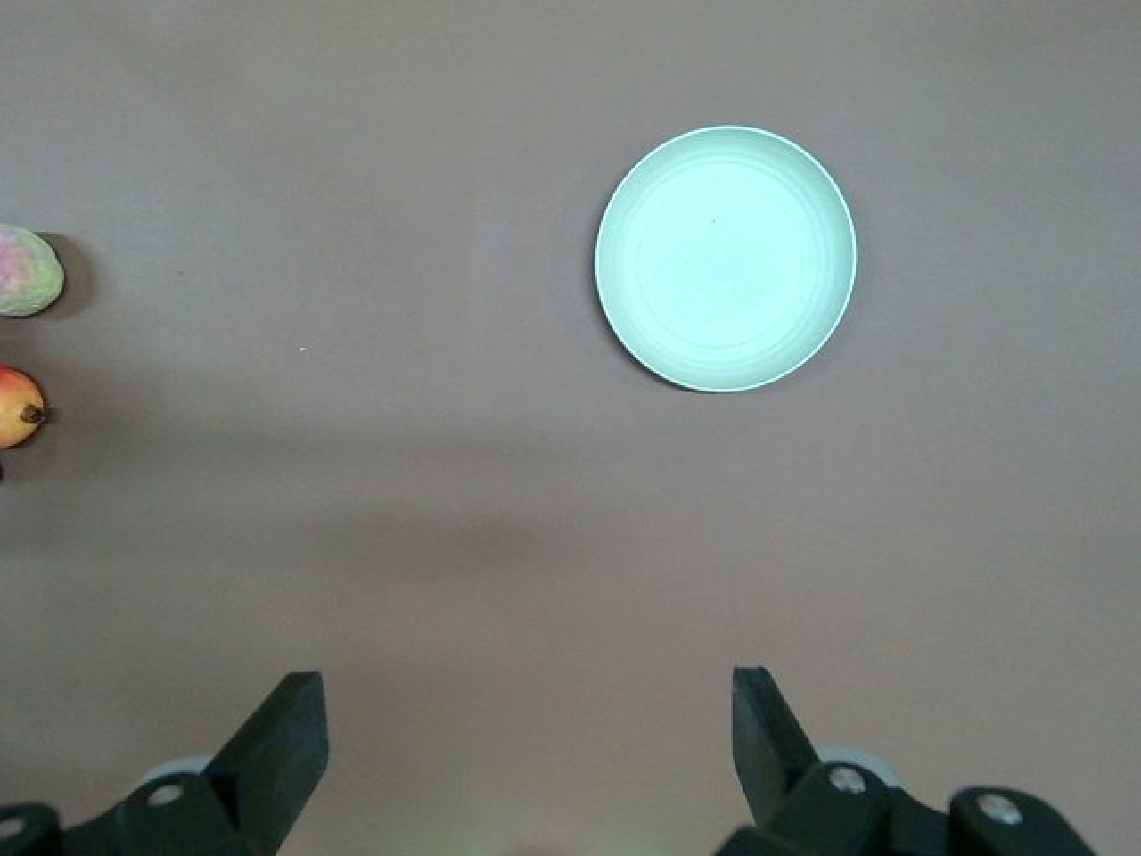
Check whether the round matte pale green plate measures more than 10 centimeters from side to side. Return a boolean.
true
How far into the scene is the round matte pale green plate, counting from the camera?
approximately 60.4 centimeters
